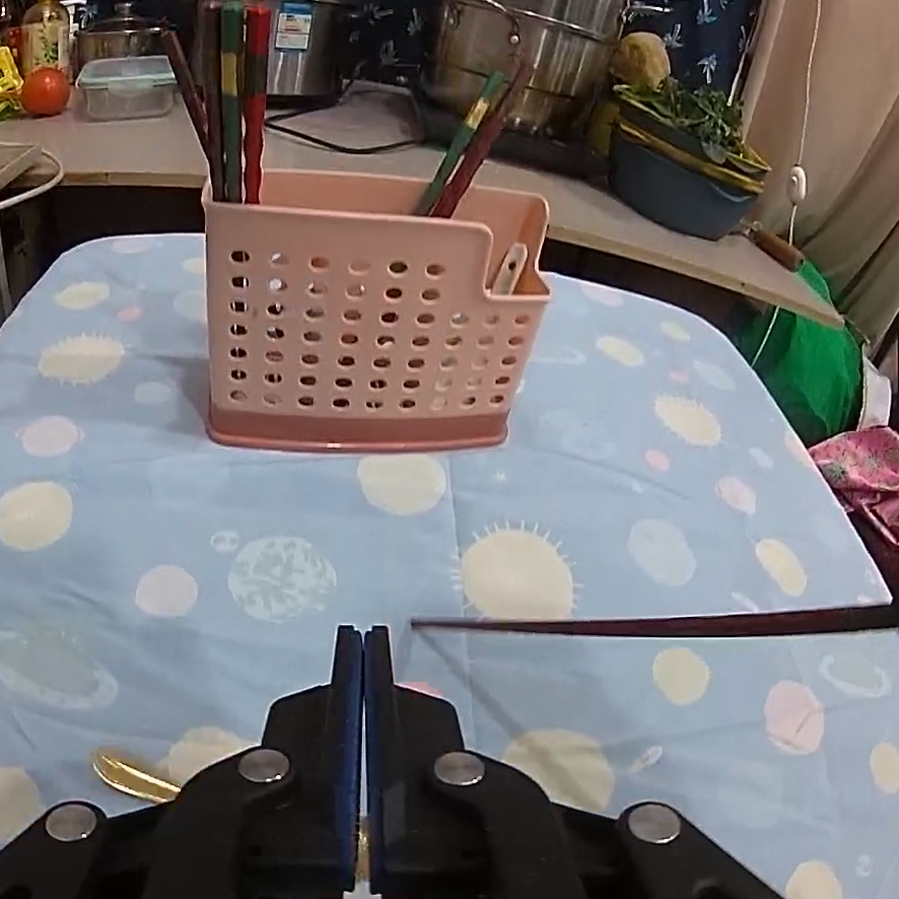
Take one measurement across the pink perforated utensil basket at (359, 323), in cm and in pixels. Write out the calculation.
Real size ≈ 15.9 cm
Edges: (376, 176), (376, 451)
Apparent size = 451 − 176 = 275 px
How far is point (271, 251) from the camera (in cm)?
27.6
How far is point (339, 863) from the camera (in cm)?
6.6
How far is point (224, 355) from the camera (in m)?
0.321
